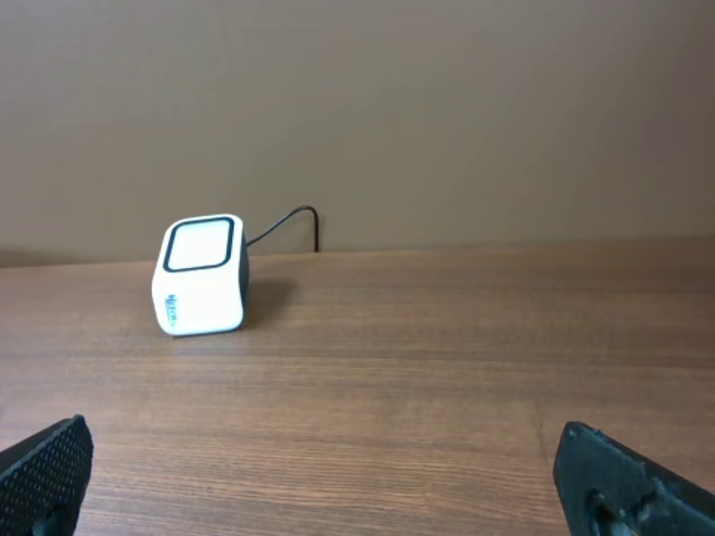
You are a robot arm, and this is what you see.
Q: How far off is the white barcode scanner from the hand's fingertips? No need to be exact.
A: 40 centimeters
